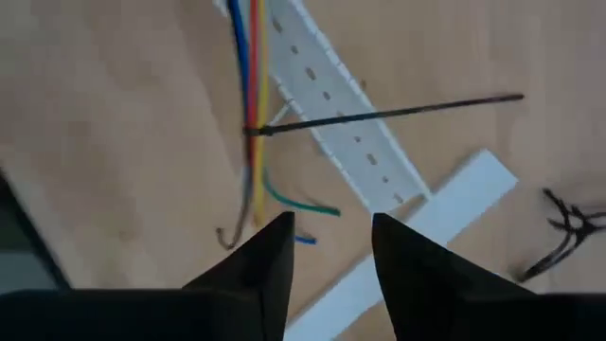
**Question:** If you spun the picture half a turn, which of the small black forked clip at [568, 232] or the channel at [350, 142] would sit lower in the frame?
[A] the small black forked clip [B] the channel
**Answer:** B

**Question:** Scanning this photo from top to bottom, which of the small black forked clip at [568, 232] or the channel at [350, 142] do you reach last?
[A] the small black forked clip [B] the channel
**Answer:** A

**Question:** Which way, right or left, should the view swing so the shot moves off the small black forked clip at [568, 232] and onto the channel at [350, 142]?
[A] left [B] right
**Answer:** A

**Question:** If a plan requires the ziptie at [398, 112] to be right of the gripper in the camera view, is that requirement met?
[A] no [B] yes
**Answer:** B

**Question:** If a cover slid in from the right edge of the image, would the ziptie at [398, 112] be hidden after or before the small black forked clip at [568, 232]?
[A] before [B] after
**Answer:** B

